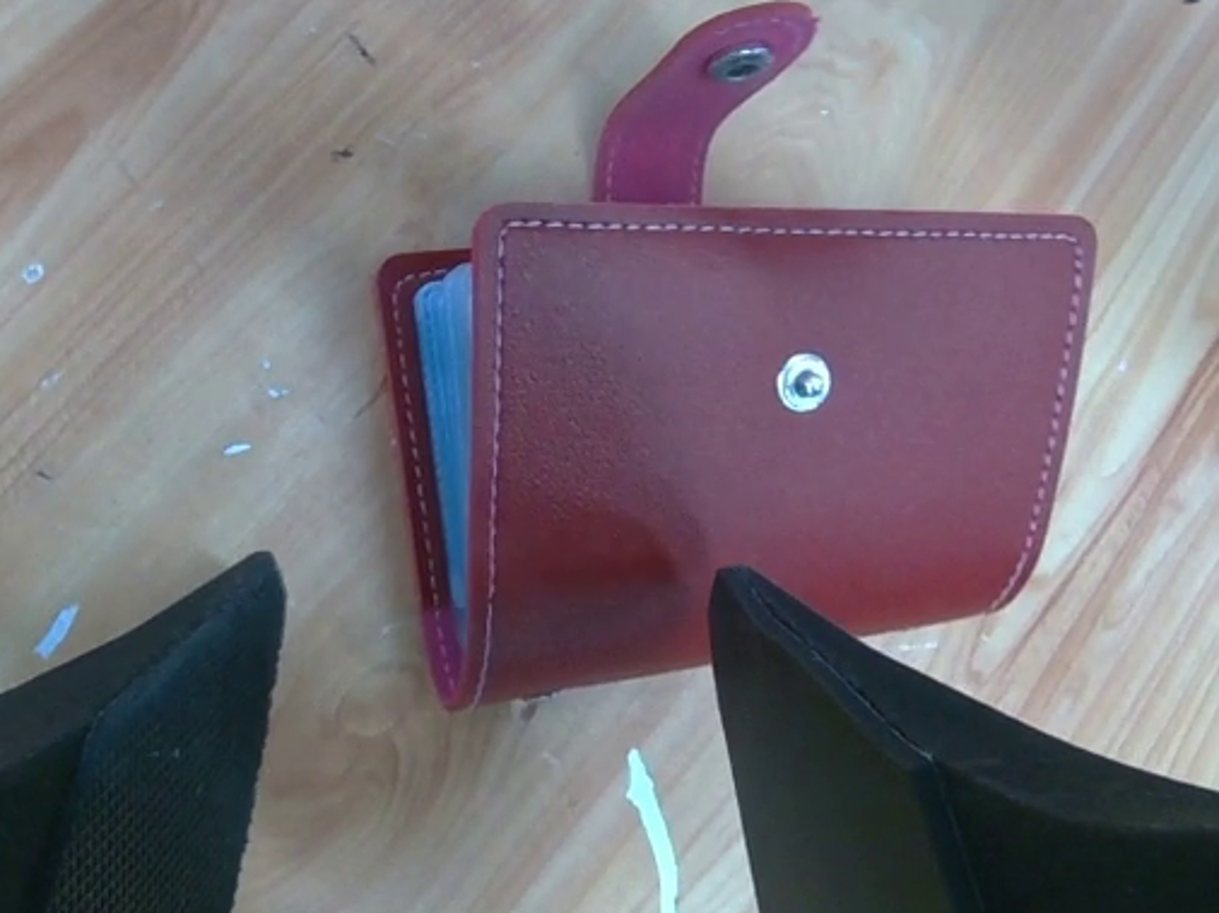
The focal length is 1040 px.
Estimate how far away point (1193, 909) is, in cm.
4.9
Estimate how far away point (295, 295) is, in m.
0.169
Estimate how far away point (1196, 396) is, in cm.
23.0
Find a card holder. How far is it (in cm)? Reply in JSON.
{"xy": [776, 379], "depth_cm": 15.4}
